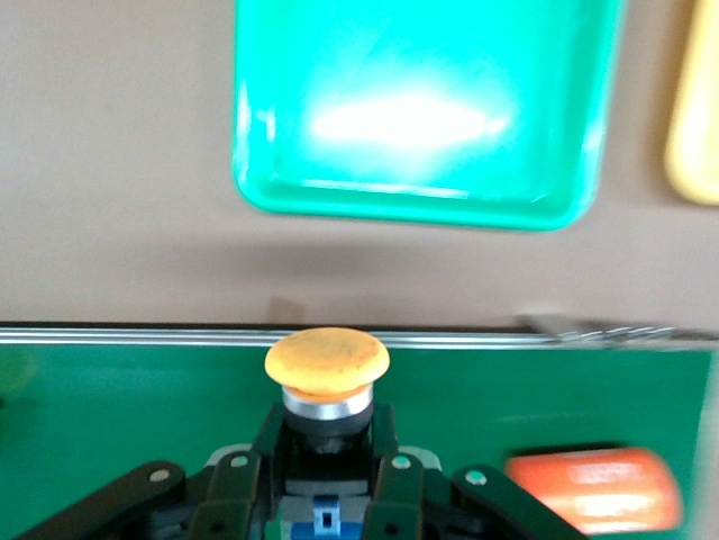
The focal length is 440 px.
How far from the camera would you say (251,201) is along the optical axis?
1.009 ft

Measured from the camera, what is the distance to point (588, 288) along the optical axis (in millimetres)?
341

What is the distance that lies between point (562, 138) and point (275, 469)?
296mm

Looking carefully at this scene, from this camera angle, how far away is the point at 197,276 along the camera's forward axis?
13.47 inches

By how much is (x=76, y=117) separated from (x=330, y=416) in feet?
1.04

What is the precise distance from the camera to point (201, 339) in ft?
0.93

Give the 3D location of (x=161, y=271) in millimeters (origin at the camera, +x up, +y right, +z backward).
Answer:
(0, -159, -342)

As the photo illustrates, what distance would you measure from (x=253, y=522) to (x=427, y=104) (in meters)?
0.29

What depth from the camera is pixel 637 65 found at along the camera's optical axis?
1.011 ft

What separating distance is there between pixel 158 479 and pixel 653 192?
0.36 meters

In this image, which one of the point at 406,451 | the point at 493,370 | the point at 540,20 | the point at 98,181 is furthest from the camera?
the point at 98,181

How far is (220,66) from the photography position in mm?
312

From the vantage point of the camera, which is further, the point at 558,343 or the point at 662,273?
the point at 662,273

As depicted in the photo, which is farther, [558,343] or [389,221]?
[389,221]

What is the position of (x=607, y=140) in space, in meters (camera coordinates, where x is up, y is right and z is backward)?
(0.097, 0.181, -0.319)

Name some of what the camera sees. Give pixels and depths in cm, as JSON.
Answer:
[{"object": "yellow tray", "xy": [697, 107], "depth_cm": 28.9}, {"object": "orange-capped button", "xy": [327, 388], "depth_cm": 13.0}, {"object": "green tray", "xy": [421, 107], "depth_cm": 31.6}, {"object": "orange cylinder", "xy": [594, 491], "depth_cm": 28.4}]

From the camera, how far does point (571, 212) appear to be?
30.7 centimetres

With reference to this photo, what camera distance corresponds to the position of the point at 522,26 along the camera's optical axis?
0.30m
